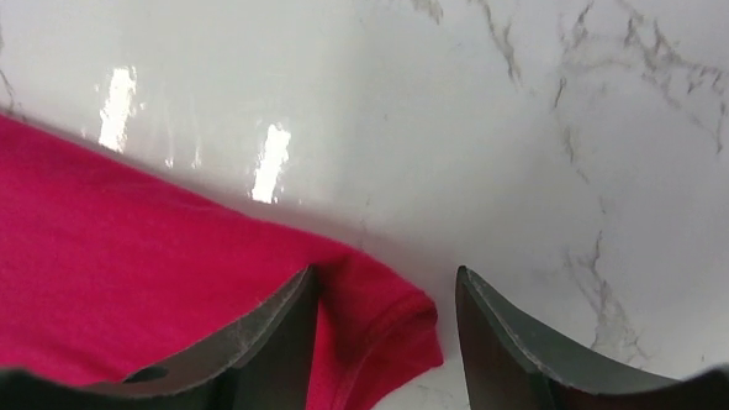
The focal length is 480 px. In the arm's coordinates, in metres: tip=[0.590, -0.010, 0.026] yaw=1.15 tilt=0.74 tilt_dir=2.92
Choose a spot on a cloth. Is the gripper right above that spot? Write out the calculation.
Cloth: pixel (125, 268)
Going straight down, the gripper lands at: (389, 277)
Offset right in the image ≈ -0.096 m
Offset up in the image ≈ 0.000 m
Image right, in the arm's axes = (cos(yaw), sin(yaw)) = (cos(1.15), sin(1.15)) = (0.408, 0.913)
Image up, in the arm's axes = (-sin(yaw), cos(yaw)) = (-0.913, 0.408)
Move = offset right * image right + offset up * image up = -0.096 * (0.408, 0.913) + 0.000 * (-0.913, 0.408) = (-0.039, -0.088) m
Goal = tip + move = (0.590, -0.010) + (-0.039, -0.088) = (0.551, -0.098) m
Distance to move = sqrt((-0.039)^2 + (-0.088)^2) = 0.096 m
Lined up (within 0.02 m)? 0.096 >= 0.02, so no
